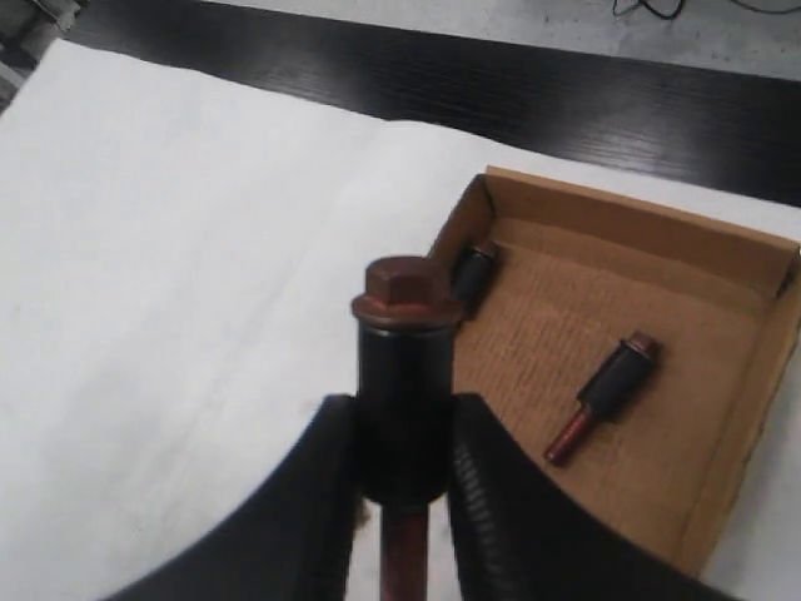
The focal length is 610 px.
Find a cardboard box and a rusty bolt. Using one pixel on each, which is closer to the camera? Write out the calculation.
Cardboard box: at (602, 266), depth ~ 32.2 cm
Rusty bolt: at (407, 288), depth ~ 10.5 cm
Compare the depths: 10.5 < 32.2
Answer: rusty bolt
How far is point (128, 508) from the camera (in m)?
0.37
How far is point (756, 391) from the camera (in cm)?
25.3
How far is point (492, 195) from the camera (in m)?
0.34
